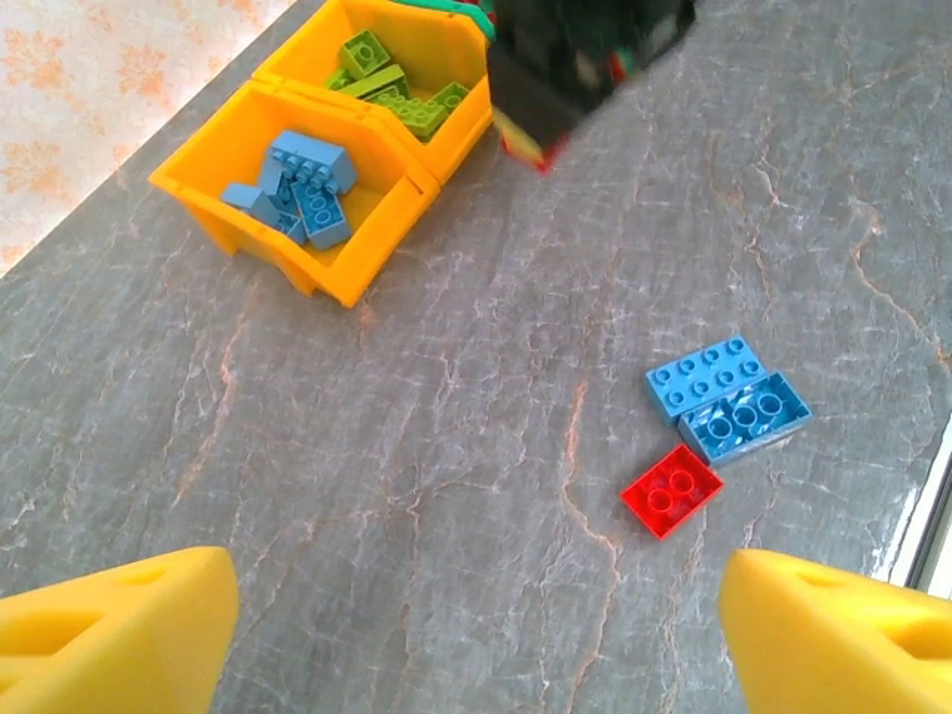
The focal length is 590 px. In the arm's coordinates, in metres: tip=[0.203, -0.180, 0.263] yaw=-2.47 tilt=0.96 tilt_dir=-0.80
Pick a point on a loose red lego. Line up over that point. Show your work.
Loose red lego: at (671, 490)
Spot straight below the gripper: (551, 647)
Offset right in the image: about 0.072 m
Offset up in the image: about 0.077 m
Image right, in the arm's axes = (cos(yaw), sin(yaw)) = (cos(-2.47), sin(-2.47)) = (-0.783, -0.622)
Image up, in the arm's axes = (-sin(yaw), cos(yaw)) = (0.622, -0.783)
Move = offset right * image right + offset up * image up = 0.072 * (-0.783, -0.622) + 0.077 * (0.622, -0.783) = (-0.008, -0.105) m
Goal = tip + move = (0.203, -0.180) + (-0.008, -0.105) = (0.195, -0.285) m
Distance to move = sqrt((-0.008)^2 + (-0.105)^2) = 0.105 m
Lined up already (within 0.02 m)? 0.105 >= 0.02, so no
